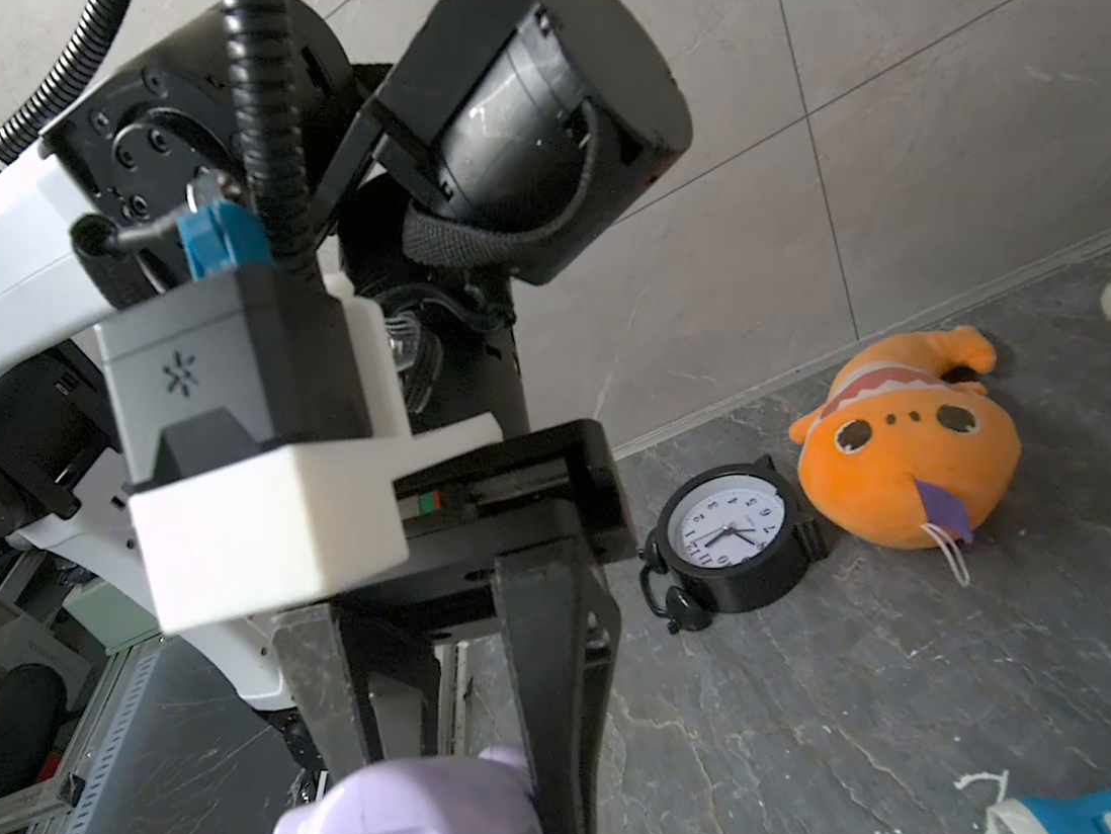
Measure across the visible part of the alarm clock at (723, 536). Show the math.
Physical span: about 10.9 cm
Endpoints: (700, 474), (751, 609)
Span in pixels = sqrt((751 - 700)^2 + (609 - 474)^2) = 144 px
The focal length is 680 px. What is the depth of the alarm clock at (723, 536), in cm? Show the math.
Distance from the camera = focal length * physical span / span in pixels = 680 * 10.9 / 144 = 51.5 cm
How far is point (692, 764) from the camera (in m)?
0.441
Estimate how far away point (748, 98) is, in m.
0.547
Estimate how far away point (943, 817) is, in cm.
35.4
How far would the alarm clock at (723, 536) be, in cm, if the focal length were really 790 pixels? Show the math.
Distance from the camera = focal length * physical span / span in pixels = 790 * 10.9 / 144 = 59.8 cm
